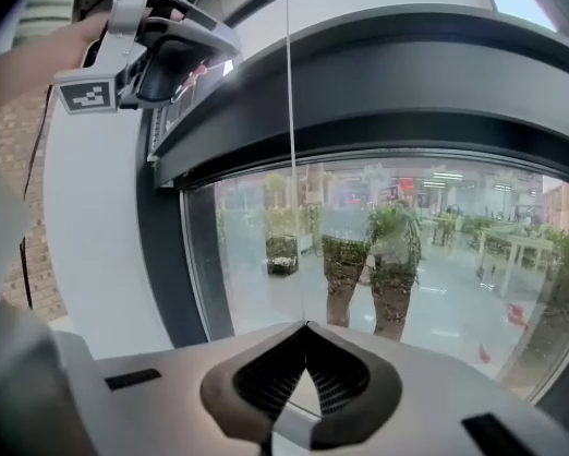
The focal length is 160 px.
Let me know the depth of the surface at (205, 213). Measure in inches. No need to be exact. 17 in.
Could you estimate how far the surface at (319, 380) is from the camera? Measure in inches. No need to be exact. 3 in.
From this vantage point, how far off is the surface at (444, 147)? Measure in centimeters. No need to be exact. 11 cm.
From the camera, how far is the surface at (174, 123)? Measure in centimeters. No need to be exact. 22 cm.
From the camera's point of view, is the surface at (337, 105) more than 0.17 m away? No.
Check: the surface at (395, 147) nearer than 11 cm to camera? No.
